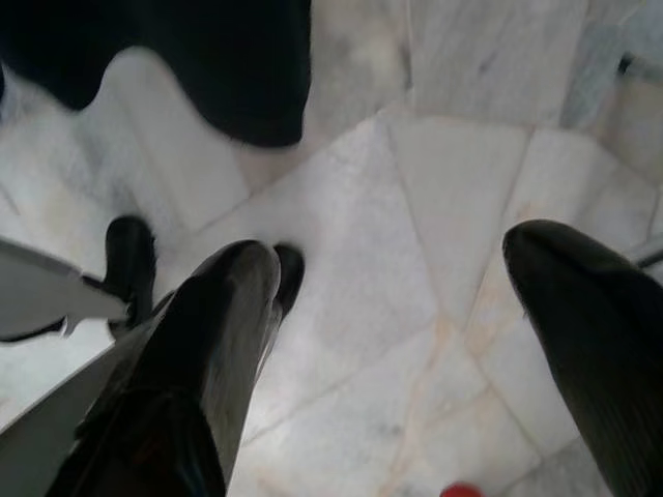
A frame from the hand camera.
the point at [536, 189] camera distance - 61 cm
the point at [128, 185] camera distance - 58 cm
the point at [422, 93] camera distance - 58 cm
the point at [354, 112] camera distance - 58 cm
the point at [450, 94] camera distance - 59 cm
